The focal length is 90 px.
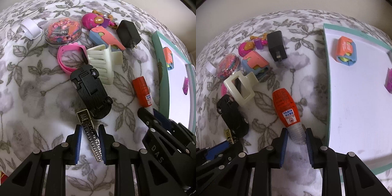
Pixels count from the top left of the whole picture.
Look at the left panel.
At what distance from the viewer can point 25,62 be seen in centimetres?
11.9

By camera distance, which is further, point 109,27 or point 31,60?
point 109,27

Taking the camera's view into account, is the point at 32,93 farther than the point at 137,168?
Yes

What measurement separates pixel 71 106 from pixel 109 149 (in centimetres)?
8.2

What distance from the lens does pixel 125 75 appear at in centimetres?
15.4

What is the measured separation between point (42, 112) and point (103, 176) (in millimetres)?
152

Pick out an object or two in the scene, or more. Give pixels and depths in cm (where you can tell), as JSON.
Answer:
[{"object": "black toy car", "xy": [91, 92], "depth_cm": 11.2}, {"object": "orange-and-blue block", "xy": [104, 38], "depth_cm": 13.6}, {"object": "black charger", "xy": [129, 35], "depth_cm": 13.4}, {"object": "white ring", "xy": [31, 28]}, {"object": "pink band", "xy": [69, 59]}]

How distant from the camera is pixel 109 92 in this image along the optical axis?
0.471 ft

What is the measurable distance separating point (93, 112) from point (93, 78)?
1.66 inches

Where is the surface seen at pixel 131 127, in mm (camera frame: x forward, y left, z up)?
(144, -58, -48)

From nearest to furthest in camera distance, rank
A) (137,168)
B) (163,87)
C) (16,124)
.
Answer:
(137,168)
(16,124)
(163,87)

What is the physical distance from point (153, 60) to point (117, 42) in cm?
10.6

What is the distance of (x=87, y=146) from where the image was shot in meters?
0.125

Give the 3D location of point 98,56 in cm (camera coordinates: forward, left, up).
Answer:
(10.2, -0.2, 4.8)

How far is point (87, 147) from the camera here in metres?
0.124

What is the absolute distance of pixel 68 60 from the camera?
13.6 centimetres

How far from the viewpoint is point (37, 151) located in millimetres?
55

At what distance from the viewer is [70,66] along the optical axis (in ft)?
0.444
